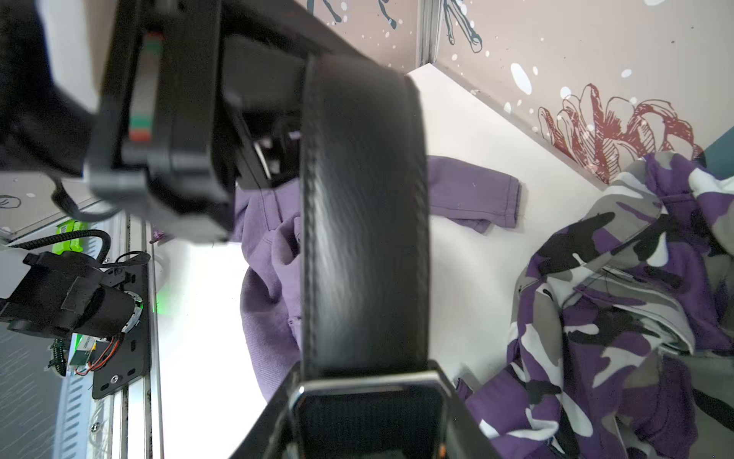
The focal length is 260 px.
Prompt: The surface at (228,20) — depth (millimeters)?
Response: ~86 millimetres

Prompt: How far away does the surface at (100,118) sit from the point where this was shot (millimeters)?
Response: ~70 millimetres

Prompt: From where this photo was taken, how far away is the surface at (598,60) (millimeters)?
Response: ~387 millimetres

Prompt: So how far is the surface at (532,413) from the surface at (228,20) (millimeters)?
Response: ~348 millimetres

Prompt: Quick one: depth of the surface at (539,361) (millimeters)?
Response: ~261 millimetres

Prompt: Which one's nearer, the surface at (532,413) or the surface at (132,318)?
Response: The surface at (532,413)

